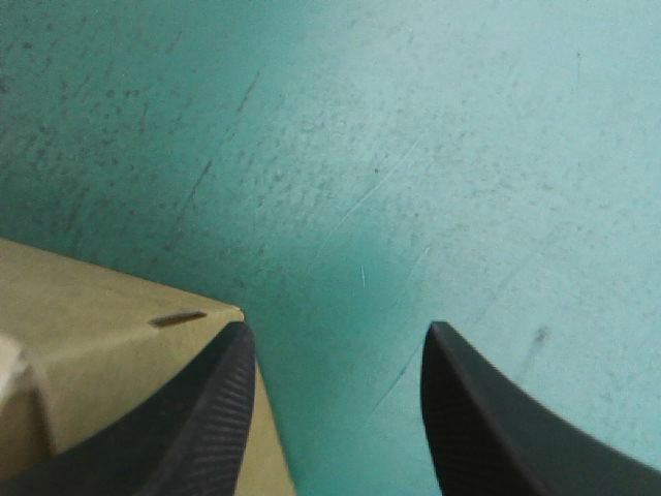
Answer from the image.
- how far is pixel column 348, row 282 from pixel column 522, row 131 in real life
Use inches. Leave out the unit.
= 5
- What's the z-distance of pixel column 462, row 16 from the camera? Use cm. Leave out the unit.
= 26
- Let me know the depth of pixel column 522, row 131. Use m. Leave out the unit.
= 0.26
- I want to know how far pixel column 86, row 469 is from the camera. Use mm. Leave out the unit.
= 64
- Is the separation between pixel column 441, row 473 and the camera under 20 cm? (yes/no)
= Yes.
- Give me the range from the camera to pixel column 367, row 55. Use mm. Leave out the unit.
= 265
